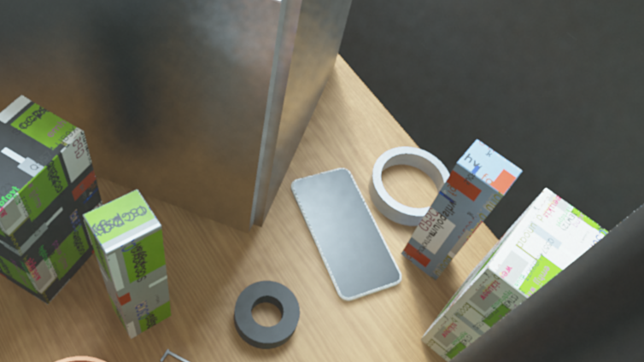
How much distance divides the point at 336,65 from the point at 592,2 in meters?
0.313

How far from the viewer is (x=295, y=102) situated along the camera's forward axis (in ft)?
1.852

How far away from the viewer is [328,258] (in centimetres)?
65.5

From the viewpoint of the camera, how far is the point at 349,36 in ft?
3.605

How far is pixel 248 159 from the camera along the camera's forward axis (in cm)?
54.9

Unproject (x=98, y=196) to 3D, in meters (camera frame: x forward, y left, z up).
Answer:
(0.570, 0.208, -0.015)

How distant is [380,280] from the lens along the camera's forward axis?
0.651m

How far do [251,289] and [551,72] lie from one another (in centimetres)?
45.6

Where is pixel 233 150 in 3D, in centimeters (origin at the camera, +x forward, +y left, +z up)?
(54.6, 7.8, 2.7)

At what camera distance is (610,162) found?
0.750 metres

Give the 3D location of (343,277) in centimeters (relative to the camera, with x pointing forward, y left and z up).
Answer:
(64.6, -2.3, -10.2)

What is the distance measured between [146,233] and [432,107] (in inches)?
25.32

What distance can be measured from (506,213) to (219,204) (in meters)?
0.501

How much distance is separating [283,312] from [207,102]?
225 mm

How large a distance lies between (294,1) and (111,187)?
35.4cm

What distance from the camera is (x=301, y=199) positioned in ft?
2.261

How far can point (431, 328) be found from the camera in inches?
23.67

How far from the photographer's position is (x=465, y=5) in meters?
0.841
